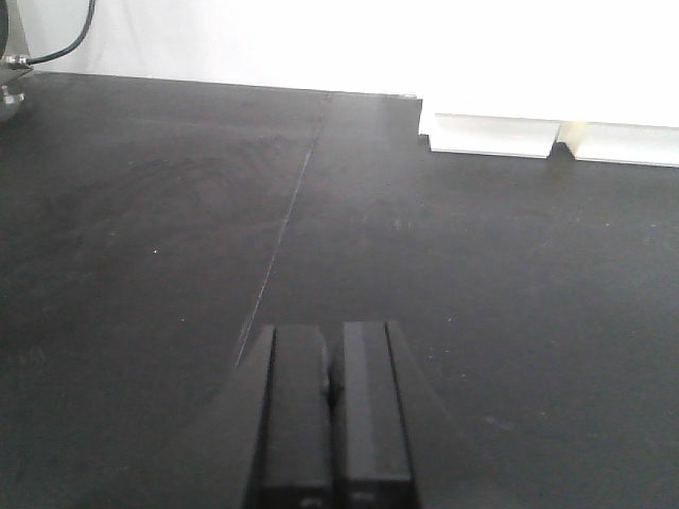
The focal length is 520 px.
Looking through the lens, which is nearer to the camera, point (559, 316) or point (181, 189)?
point (559, 316)

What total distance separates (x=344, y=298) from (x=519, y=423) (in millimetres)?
136

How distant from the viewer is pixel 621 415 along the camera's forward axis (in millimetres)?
290

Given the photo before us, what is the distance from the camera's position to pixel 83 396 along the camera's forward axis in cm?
28.9

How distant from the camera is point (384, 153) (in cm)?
58.3

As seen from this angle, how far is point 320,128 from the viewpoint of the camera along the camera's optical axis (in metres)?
0.641

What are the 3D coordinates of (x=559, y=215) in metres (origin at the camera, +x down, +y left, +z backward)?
(-0.014, -0.210, -0.476)

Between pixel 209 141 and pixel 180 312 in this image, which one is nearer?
pixel 180 312

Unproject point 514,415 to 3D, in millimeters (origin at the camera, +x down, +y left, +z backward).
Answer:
(101, -102, -288)

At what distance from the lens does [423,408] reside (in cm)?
8.2

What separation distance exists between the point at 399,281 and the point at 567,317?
0.378ft

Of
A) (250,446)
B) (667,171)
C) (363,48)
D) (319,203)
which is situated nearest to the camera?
(250,446)

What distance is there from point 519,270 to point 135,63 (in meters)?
0.656

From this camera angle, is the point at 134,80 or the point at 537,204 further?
the point at 134,80

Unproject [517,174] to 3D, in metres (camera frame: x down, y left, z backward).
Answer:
(-0.059, -0.197, -0.546)

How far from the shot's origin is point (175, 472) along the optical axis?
0.067 metres

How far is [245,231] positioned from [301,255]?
0.058 meters

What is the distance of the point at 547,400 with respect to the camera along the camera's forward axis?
0.297 metres

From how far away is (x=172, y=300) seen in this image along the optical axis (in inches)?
14.12

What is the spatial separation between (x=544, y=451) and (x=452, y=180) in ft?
1.010

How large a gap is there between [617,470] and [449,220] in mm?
241

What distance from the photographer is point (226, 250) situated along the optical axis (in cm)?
41.1

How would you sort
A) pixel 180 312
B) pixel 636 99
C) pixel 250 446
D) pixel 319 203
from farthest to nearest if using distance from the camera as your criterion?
pixel 636 99 → pixel 319 203 → pixel 180 312 → pixel 250 446
